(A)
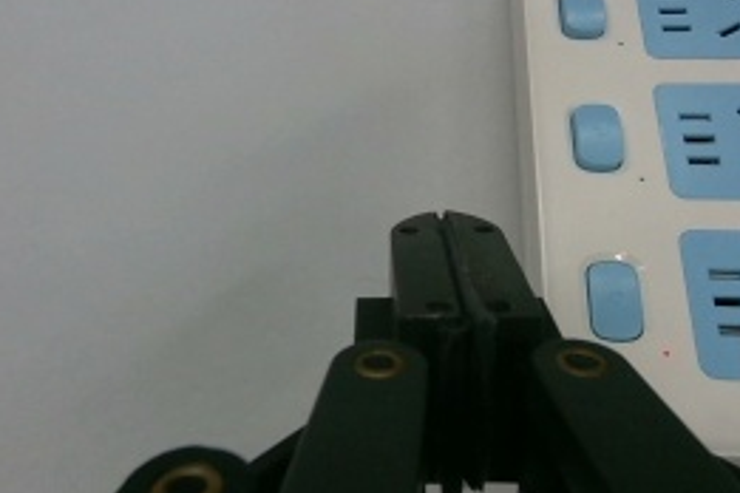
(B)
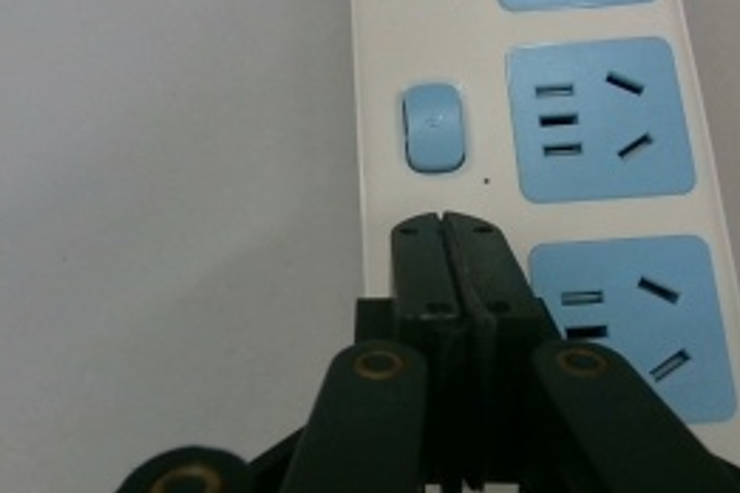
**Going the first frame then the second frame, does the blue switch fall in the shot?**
No.

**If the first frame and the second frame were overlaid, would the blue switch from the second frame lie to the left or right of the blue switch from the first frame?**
Left.

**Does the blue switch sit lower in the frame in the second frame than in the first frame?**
No.

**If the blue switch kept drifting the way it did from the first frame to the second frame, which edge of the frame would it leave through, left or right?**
Left.

